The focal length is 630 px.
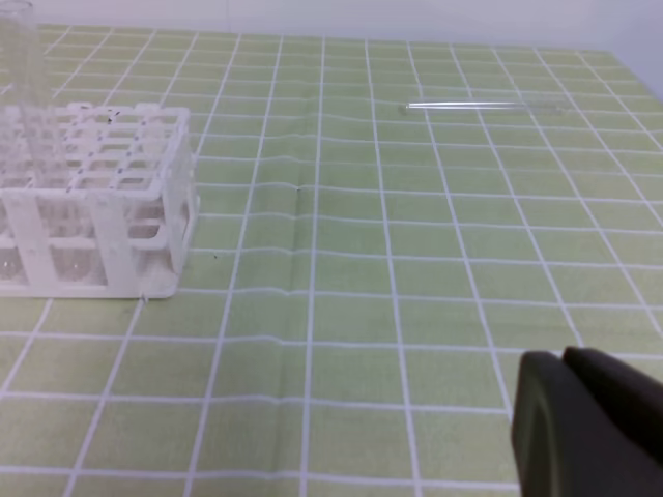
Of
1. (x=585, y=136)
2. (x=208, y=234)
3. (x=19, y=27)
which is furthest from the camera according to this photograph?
(x=585, y=136)

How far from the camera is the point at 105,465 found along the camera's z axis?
0.26 meters

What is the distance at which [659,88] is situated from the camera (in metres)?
0.71

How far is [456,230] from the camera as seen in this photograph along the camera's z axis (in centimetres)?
41.7

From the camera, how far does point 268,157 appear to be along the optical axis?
487 mm

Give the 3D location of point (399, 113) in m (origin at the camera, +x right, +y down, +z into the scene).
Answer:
(0.071, -0.138, 0.569)

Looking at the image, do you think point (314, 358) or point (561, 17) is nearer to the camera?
point (314, 358)

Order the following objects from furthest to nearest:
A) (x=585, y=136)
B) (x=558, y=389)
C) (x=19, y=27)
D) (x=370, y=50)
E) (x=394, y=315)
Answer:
(x=370, y=50), (x=585, y=136), (x=394, y=315), (x=19, y=27), (x=558, y=389)

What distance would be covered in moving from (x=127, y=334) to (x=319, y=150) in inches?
9.41

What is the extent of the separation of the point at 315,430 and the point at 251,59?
48.9cm

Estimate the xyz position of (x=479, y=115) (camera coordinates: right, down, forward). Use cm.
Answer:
(14.3, -13.7, 57.2)

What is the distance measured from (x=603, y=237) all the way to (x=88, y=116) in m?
0.33

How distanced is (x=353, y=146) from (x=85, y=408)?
30.7 cm

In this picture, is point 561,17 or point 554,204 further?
point 561,17

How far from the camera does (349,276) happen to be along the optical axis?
1.219 feet

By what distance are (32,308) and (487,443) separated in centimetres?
24.1

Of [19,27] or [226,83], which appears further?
[226,83]

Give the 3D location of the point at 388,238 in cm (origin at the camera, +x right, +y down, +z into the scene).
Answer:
(4.4, -1.8, 40.6)

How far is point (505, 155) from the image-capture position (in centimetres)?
50.9

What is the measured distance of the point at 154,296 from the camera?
1.138ft

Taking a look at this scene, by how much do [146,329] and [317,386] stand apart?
9.6cm

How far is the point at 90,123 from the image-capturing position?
36.5 cm

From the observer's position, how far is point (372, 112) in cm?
56.8
